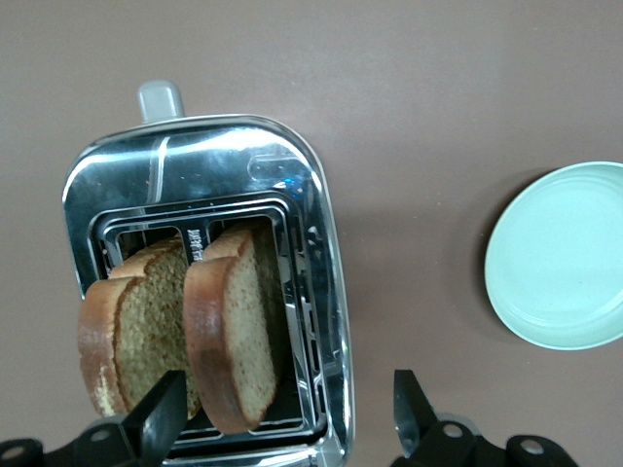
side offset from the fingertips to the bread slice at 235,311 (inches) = 1 left
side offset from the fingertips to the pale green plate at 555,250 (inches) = 10 right
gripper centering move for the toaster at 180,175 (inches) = 2 left and 4 up
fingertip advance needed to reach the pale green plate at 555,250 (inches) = 9
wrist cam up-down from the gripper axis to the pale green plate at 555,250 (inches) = 1 up
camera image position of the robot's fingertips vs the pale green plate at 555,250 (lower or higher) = lower
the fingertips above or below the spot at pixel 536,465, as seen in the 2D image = above
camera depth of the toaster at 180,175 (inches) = 8
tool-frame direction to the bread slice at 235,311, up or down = up
